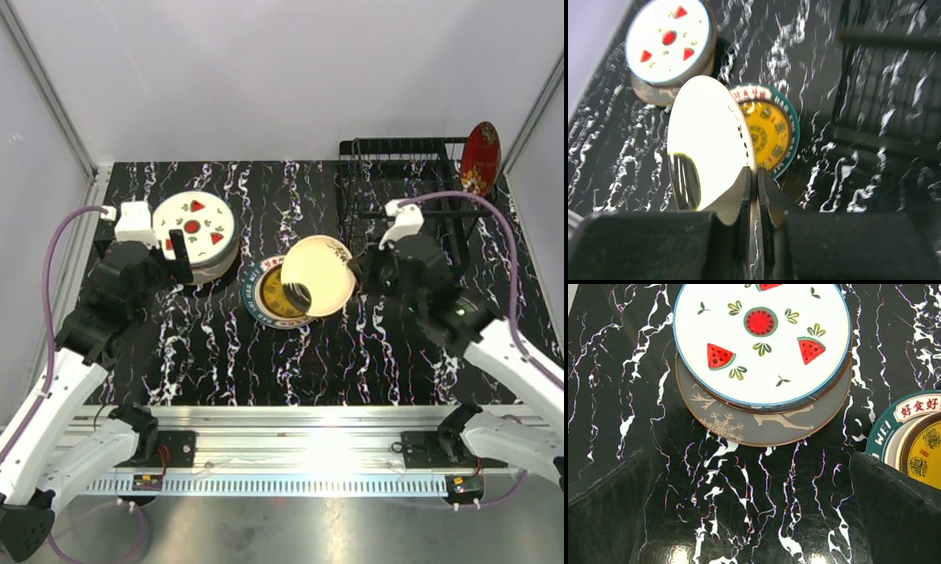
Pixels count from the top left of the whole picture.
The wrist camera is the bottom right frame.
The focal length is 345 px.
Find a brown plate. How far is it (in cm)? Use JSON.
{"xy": [756, 424], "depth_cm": 39.9}
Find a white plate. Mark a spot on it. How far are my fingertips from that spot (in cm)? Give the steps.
Where the fingertips would meet: at (752, 462), depth ≈ 14.9 cm
White plate: at (762, 322), depth ≈ 41.1 cm
Ahead = object depth − fingertip depth = 41.1 − 14.9 = 26.2 cm
Right of the fingertips ≈ 0.8 cm
Down from the fingertips ≈ -13.3 cm
Straight-line distance = √(ahead² + right² + down²) = √(26.2² + 0.8² + (-13.3)²) = 29.4 cm
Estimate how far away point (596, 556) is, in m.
0.099
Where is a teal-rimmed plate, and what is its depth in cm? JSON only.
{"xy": [886, 434], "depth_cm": 40.6}
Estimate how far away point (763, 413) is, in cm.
39.0
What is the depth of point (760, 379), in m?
0.390
